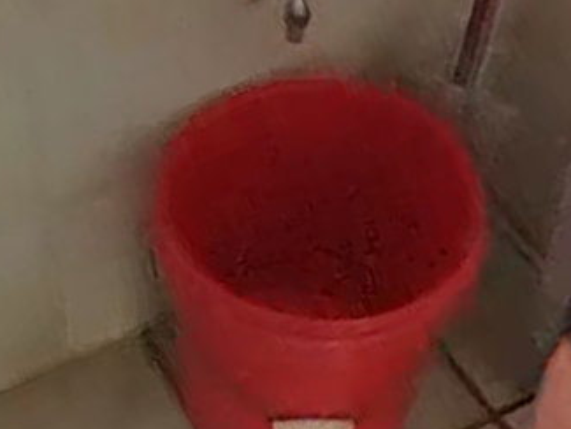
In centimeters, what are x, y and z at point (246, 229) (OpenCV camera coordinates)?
(-4.1, 1.6, 123.4)

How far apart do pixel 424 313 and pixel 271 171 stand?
289mm

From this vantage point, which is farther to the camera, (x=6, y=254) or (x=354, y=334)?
(x=6, y=254)

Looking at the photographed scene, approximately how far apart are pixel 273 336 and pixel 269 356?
0.034 meters

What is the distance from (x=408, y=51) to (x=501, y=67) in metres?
0.099

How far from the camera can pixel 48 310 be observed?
129.3 cm

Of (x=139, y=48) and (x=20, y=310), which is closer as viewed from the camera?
(x=139, y=48)

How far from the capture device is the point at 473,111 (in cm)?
126.9

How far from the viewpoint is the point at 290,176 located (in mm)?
1250

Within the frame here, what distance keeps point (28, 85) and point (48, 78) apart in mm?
20

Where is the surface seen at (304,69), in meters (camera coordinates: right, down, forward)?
(0.020, -0.154, 1.243)

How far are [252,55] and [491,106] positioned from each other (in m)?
0.266

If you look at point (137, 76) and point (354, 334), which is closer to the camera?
point (354, 334)

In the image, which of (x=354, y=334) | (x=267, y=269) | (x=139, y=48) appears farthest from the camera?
(x=267, y=269)

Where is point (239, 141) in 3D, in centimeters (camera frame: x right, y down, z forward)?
(-4.8, -7.7, 122.2)

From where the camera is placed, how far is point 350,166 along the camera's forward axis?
1241mm

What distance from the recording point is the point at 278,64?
1232 mm

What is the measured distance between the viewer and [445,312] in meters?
1.054

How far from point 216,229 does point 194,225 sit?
0.081 feet

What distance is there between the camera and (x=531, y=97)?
4.224ft

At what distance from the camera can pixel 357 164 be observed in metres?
1.245

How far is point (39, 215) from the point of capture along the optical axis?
1198 millimetres

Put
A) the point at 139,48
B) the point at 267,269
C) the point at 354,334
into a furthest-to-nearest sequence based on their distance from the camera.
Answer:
the point at 267,269, the point at 139,48, the point at 354,334
